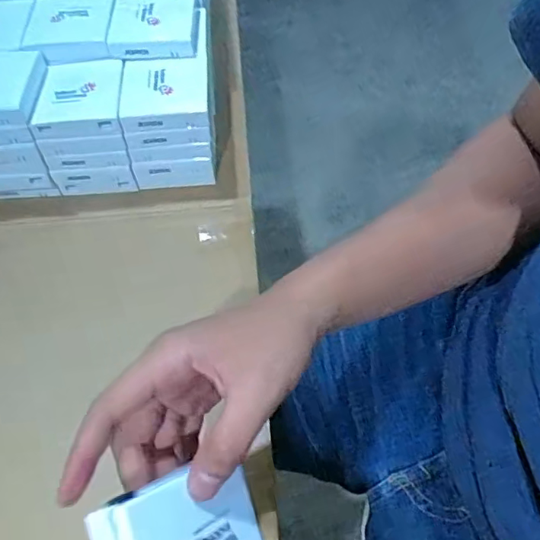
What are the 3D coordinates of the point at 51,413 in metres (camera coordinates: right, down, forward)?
(-0.233, 0.153, 0.564)

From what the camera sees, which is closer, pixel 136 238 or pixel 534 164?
pixel 534 164

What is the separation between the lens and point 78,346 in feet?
1.874

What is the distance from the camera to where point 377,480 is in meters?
0.402

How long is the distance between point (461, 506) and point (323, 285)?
0.169 m

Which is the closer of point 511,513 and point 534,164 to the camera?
point 511,513

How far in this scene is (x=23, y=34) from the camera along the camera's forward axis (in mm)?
527

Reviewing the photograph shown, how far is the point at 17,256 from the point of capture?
55.8cm

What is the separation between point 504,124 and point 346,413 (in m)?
0.266

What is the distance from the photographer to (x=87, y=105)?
51.1 centimetres

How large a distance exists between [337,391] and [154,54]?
37.5 cm

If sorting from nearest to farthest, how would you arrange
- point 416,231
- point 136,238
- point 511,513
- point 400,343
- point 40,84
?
point 511,513 → point 416,231 → point 400,343 → point 40,84 → point 136,238

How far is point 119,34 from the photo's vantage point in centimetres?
52.4

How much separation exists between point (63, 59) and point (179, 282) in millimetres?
255

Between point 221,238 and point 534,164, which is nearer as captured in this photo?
point 534,164

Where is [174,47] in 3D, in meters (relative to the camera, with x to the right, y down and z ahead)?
(-0.095, -0.222, 0.526)

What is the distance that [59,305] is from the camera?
56.9 centimetres

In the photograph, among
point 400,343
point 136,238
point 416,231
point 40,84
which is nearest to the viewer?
point 416,231

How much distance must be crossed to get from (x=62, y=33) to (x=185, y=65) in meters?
0.125

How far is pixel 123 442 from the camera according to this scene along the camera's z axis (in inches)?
11.68

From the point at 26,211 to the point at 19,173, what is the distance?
4.7 cm

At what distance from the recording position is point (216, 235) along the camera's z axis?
1.860ft

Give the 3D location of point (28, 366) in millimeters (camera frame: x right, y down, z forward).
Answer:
(-256, 103, 562)
